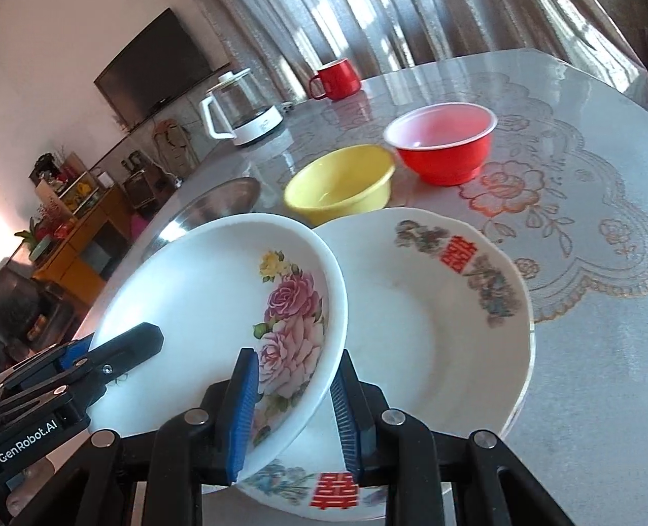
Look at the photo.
### which is deeper the point at (294,239) or the point at (269,90)
The point at (269,90).

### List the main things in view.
Plates, bowls, red mug, glass kettle, table, television, gripper

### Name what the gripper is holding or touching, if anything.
A white dish with pink flowers

### Measure how much further back the point at (165,43) is relative to the point at (553,317). [centimeters] A rough figure will do. Don't use digits.
One hundred forty centimetres.

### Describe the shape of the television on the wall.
The television is a flat rectangle.

